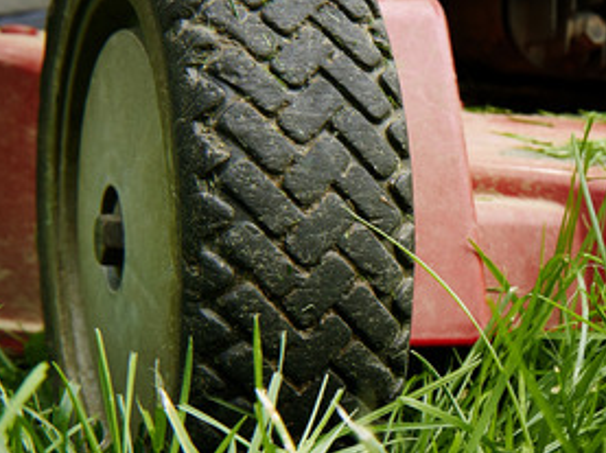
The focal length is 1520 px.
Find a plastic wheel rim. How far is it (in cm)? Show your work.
Position in the image: (119, 222)
Endpoints: (114, 33), (136, 397)
Size in pixels = sqrt((136 - 114)^2 + (397 - 33)^2) = 365 px
True size: about 15.3 cm
Depth = focal length * true size / size in pixels = 1520 * 15.3 / 365 = 63.7 cm
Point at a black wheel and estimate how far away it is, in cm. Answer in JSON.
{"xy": [219, 149], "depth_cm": 54.2}
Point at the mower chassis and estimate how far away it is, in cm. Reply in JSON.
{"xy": [458, 182], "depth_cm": 63.8}
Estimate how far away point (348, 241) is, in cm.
55.5
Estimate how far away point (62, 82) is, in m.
0.708
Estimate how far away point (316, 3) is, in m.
0.576
